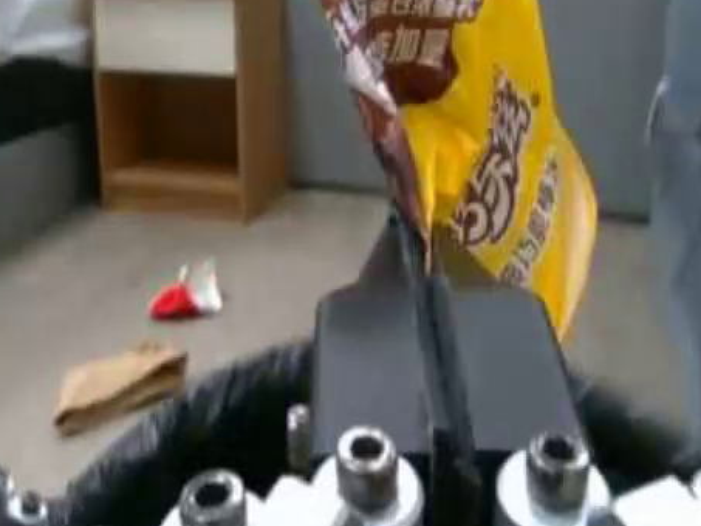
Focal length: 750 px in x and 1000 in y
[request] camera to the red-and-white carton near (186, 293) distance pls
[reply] About 139.4 centimeters.
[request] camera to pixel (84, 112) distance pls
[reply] About 179.2 centimeters.
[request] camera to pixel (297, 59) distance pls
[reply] About 193.4 centimeters.
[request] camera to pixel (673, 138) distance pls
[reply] About 109.4 centimeters.
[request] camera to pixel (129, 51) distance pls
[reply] About 173.3 centimeters.
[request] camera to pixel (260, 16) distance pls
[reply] About 178.8 centimeters.
